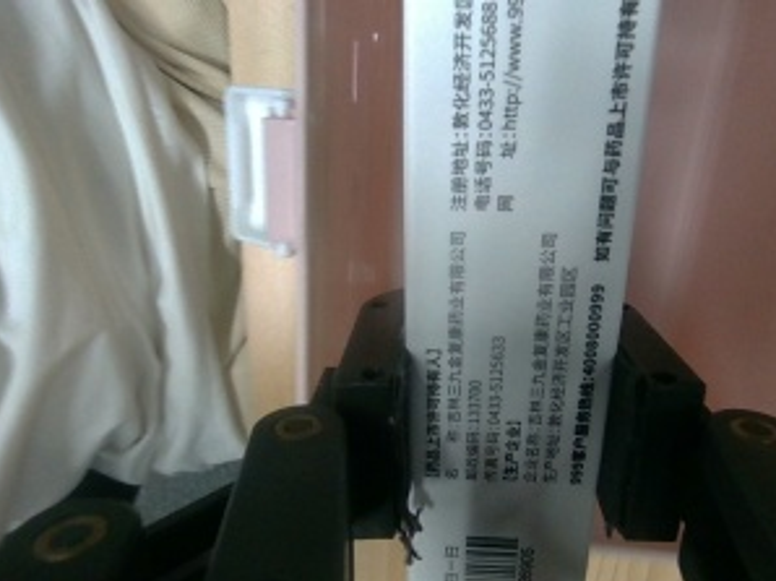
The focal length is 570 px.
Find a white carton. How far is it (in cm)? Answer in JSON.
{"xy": [516, 196], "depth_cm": 7.6}
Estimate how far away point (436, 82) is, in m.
0.071
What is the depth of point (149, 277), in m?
0.298
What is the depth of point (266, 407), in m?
0.318
